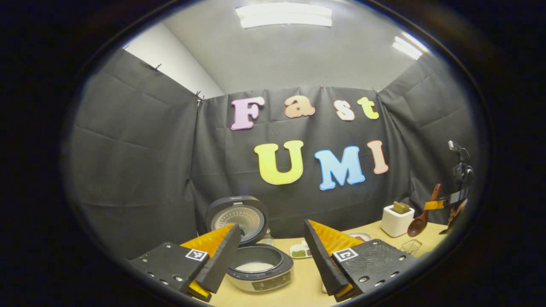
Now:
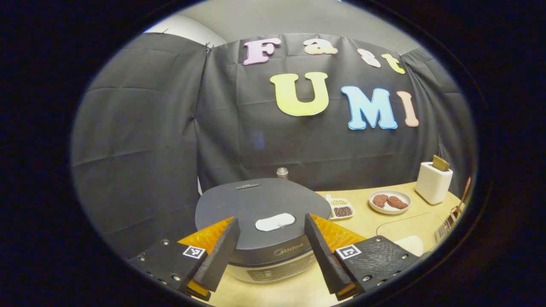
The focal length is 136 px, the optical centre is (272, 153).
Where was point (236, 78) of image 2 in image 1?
[225, 144]
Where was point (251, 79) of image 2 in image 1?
[238, 147]
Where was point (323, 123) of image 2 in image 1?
[299, 186]
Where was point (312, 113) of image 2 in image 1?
[289, 182]
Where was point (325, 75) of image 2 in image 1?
[301, 143]
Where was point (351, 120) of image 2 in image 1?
[322, 182]
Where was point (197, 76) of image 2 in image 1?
[190, 137]
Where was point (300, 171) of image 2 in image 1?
[281, 225]
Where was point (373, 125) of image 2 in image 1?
[341, 183]
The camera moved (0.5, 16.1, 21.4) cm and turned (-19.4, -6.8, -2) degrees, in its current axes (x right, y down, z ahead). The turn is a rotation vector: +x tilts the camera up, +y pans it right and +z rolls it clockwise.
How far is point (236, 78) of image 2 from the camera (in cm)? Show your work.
In image 1: (225, 144)
Lens distortion: too large to triangulate
Depth ≈ 82.2 cm
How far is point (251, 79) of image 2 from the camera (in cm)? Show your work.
In image 1: (238, 147)
Lens distortion: too large to triangulate
Depth ≈ 80.6 cm
